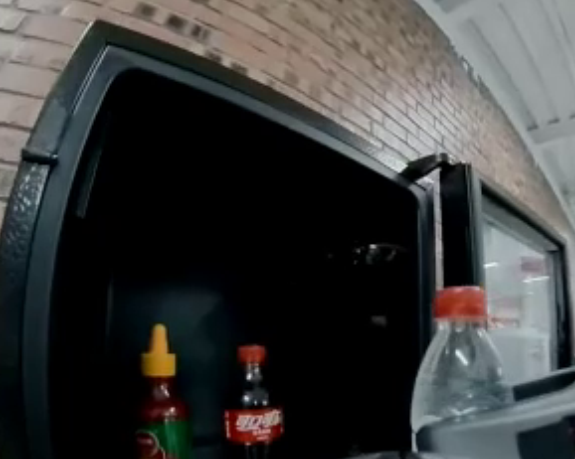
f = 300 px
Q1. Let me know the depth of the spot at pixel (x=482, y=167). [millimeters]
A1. 1358mm

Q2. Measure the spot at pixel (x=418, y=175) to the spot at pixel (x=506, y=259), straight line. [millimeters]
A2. 184mm

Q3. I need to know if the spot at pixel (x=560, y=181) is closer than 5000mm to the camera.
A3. yes

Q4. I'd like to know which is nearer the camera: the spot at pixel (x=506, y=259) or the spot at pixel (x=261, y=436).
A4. the spot at pixel (x=261, y=436)

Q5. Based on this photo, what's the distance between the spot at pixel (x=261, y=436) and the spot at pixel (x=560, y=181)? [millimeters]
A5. 4199mm

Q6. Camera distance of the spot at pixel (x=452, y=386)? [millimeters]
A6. 124mm

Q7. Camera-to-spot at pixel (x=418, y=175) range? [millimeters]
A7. 349mm

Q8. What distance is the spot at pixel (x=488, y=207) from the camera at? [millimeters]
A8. 334mm

